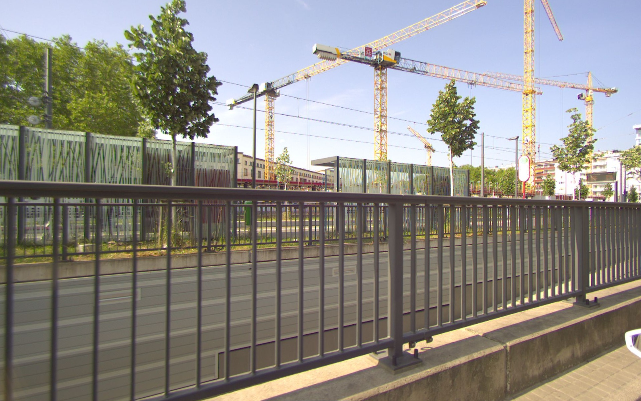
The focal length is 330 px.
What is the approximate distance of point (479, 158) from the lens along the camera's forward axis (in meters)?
38.8

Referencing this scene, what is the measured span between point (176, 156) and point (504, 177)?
42092 millimetres

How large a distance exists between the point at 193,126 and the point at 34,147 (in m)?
3.39

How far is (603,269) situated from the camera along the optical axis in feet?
11.9

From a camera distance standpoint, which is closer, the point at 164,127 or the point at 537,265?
the point at 537,265

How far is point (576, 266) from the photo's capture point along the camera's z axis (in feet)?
10.6

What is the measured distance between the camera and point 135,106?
7.72 m

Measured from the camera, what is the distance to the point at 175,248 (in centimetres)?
731

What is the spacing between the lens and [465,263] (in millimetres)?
11130

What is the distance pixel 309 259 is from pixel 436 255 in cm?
456

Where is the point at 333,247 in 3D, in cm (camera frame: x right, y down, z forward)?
(28, 109, 845)

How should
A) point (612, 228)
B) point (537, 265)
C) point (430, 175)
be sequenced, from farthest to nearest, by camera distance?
point (430, 175) → point (612, 228) → point (537, 265)

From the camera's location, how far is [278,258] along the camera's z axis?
7649 mm

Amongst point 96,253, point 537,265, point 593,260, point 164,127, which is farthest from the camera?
point 164,127

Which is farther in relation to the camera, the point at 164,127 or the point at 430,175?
the point at 430,175

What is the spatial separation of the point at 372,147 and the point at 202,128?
5441 cm

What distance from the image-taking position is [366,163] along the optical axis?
1232cm

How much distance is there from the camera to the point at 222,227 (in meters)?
9.63

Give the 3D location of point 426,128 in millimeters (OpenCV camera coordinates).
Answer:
(4045, -2794, 12821)

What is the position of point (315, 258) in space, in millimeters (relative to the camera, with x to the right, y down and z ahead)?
(-174, 1313, 8157)

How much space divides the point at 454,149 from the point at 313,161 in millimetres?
5605

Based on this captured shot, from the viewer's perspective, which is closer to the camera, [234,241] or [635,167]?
[234,241]

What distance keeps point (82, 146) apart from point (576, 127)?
2226 centimetres
